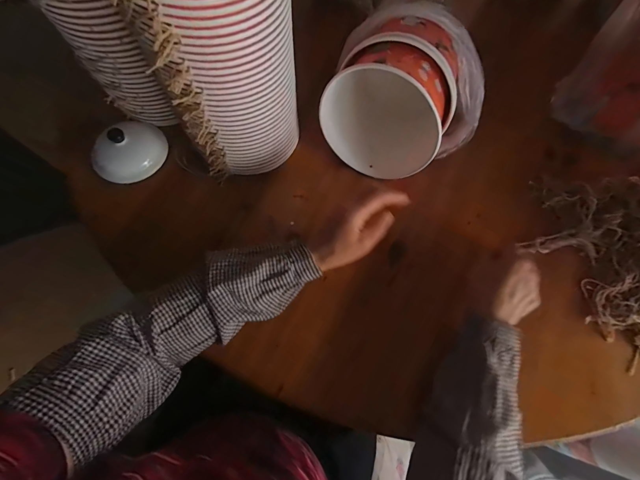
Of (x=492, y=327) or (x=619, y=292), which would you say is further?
(x=619, y=292)

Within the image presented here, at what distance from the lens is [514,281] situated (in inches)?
13.58

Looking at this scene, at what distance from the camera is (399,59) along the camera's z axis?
34.0cm

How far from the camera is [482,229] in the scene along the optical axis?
43.7 centimetres

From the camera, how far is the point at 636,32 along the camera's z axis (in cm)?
39.6

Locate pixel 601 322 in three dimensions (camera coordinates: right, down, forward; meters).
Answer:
(0.371, 0.108, 0.389)

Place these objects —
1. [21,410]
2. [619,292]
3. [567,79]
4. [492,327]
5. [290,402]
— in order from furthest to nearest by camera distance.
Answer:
[567,79] → [619,292] → [290,402] → [492,327] → [21,410]

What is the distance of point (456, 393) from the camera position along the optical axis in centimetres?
31.6

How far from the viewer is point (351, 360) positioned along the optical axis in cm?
37.9

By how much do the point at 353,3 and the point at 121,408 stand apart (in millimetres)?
728

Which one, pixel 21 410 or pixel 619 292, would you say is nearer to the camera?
pixel 21 410

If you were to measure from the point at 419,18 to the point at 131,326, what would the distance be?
50.3cm

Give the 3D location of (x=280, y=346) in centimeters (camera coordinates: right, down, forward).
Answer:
(-5.0, 13.5, 37.3)

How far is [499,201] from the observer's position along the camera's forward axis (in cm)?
45.1

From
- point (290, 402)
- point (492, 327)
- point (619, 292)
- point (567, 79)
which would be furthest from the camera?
point (567, 79)

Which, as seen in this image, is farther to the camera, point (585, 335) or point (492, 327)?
point (585, 335)

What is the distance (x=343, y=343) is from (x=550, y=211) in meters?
0.370

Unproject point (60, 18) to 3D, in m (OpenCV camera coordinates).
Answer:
(-0.283, -0.242, 0.323)

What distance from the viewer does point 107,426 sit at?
25.1 cm

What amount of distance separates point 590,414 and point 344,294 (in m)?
0.330

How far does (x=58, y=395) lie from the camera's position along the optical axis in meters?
0.229

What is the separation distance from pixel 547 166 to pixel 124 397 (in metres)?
0.629

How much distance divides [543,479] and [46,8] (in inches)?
43.56
